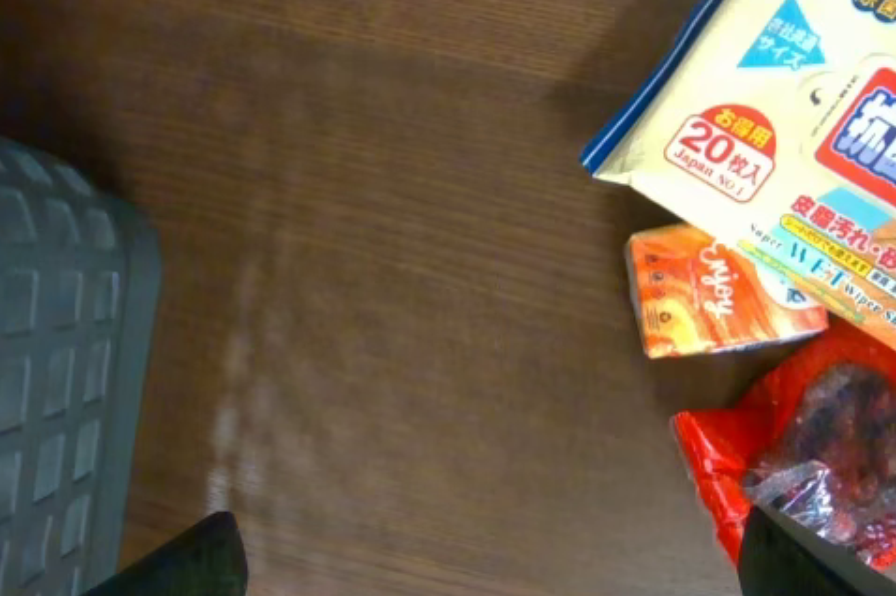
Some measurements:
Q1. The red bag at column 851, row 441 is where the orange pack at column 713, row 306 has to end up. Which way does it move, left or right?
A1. right

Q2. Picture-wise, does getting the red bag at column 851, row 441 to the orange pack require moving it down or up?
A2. up

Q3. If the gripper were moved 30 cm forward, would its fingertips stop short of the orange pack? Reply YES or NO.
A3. NO

